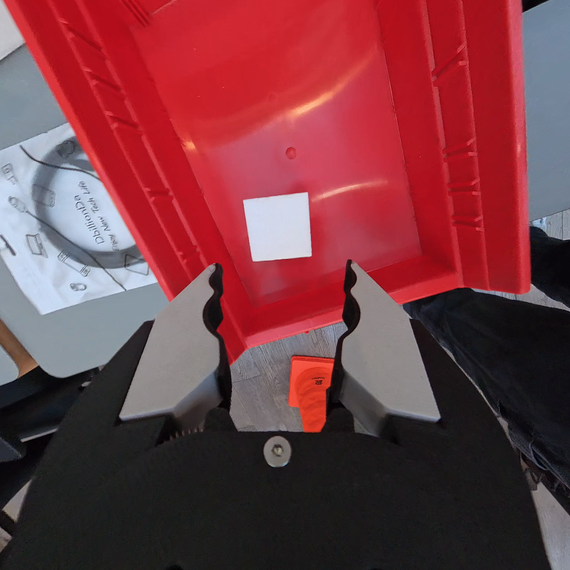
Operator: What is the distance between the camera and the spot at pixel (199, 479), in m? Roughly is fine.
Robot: Looks like 0.05 m.
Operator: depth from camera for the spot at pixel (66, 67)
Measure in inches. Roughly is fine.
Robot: That's 5 in.
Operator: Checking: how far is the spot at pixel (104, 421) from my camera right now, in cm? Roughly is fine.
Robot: It's 6 cm away.
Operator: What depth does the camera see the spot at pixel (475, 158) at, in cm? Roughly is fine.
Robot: Maybe 14 cm.
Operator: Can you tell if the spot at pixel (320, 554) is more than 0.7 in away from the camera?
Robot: Yes.
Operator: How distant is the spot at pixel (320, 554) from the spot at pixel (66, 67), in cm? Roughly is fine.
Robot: The distance is about 22 cm.
